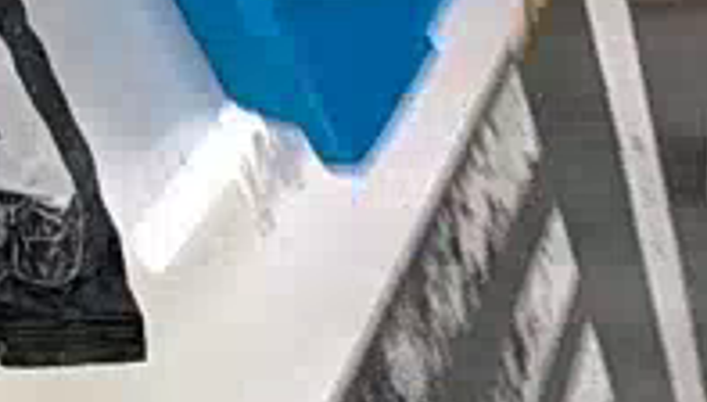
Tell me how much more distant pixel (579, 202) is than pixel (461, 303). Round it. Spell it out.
ninety-five centimetres
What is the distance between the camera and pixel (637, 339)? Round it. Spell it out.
four hundred thirty-eight centimetres
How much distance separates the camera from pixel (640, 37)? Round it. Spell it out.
four hundred twenty-seven centimetres
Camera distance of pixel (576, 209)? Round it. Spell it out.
three hundred forty-seven centimetres
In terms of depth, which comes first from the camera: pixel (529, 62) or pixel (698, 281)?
pixel (529, 62)
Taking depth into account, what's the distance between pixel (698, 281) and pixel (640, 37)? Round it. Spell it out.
two hundred four centimetres
